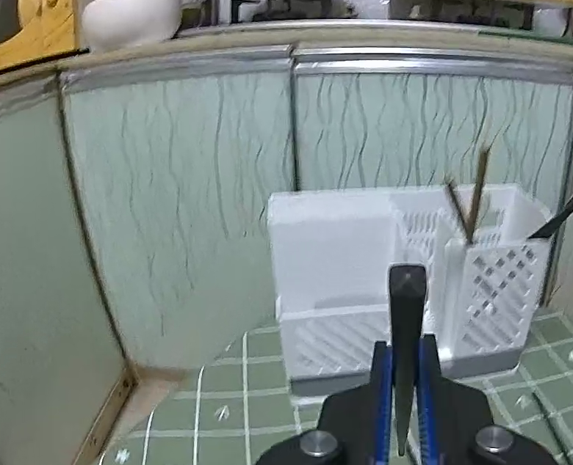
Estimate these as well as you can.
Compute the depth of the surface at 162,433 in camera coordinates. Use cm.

approximately 38.9cm

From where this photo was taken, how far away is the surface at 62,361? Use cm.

approximately 77.9cm

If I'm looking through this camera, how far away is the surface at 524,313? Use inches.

approximately 14.7in

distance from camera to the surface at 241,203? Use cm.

approximately 77.6cm

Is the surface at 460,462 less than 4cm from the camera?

no

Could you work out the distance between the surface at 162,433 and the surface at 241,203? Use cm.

approximately 45.5cm

